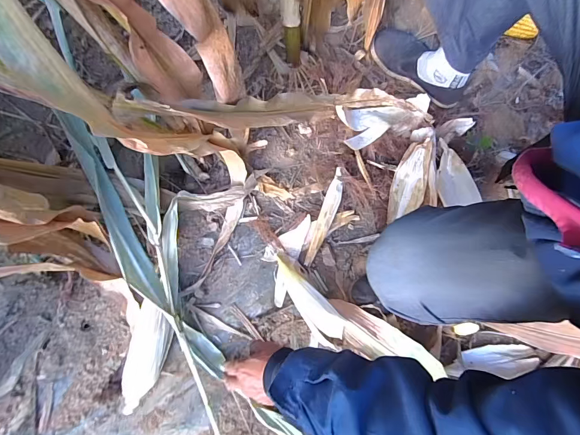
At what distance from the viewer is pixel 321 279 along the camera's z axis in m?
0.78

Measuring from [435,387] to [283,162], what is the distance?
22.60 inches

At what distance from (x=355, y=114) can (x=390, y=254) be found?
0.53m

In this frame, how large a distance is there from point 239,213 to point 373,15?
0.53 meters

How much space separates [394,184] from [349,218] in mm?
132

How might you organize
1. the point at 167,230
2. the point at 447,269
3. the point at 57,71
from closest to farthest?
the point at 447,269 < the point at 57,71 < the point at 167,230

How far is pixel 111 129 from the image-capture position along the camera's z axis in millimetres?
454

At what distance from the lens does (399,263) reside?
0.33m

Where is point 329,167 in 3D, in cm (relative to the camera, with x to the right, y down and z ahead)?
(9.6, -11.7, 80.4)

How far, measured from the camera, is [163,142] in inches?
21.41

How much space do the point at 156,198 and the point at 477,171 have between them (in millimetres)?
701

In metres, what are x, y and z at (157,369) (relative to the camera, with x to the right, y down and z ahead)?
(-0.269, 0.315, 0.747)

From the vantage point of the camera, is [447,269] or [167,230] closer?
[447,269]

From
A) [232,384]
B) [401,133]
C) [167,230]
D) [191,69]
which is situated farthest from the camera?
[401,133]

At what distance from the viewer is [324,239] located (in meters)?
0.77

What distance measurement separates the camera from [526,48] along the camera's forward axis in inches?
32.34

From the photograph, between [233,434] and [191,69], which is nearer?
[191,69]

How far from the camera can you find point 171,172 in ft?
2.71

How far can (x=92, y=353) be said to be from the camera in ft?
2.60

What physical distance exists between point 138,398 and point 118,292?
0.721 feet

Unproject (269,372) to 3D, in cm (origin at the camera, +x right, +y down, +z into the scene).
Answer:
(-2.7, 22.1, 49.8)

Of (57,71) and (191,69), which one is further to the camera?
(191,69)

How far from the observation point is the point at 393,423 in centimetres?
32.7
